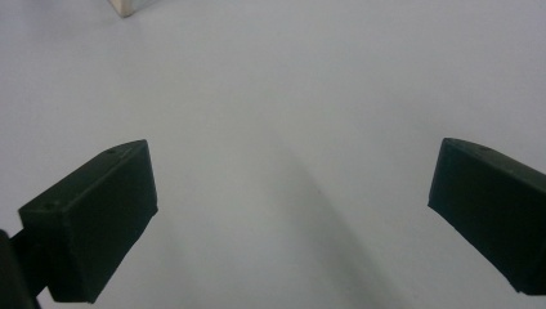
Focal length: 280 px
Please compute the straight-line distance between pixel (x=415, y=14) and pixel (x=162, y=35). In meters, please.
about 0.211 meters
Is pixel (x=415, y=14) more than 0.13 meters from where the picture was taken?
yes
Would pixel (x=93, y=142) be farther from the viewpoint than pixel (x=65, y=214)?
yes
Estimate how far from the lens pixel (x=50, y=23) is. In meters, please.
about 0.260 meters
